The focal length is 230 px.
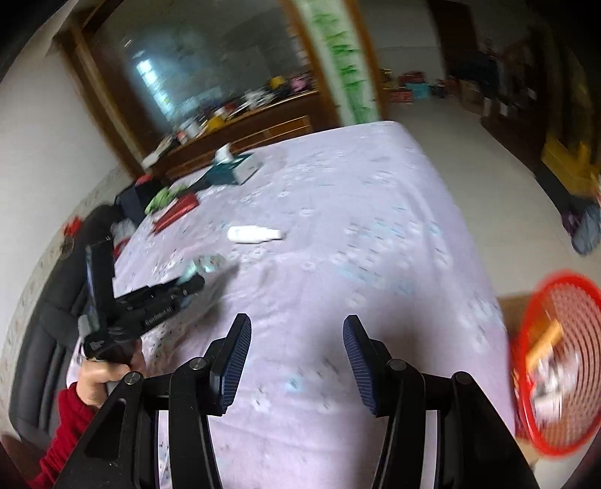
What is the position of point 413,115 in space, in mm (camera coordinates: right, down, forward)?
(1588, -1945, 2376)

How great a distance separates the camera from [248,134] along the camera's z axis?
1.027m

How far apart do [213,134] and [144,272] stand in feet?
2.917

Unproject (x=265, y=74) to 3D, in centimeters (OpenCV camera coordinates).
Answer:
(-44.9, -272.8, 257.1)

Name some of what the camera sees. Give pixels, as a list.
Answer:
- red basket [556, 285]

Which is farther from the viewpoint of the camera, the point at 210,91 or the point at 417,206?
the point at 210,91

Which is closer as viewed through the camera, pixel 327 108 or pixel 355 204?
pixel 355 204

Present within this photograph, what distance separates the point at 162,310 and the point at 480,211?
1.677 m

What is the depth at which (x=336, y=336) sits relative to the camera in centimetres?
23.4

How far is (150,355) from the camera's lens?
30.2 centimetres

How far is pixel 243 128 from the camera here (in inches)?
39.39

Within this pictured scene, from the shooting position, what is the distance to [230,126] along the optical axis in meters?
0.995

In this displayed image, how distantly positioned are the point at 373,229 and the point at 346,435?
263 millimetres

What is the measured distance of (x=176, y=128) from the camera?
3.803ft

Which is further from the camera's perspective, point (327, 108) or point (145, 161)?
point (145, 161)

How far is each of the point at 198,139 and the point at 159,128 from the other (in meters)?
0.603

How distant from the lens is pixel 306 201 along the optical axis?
41.9cm

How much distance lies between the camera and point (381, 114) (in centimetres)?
94.1
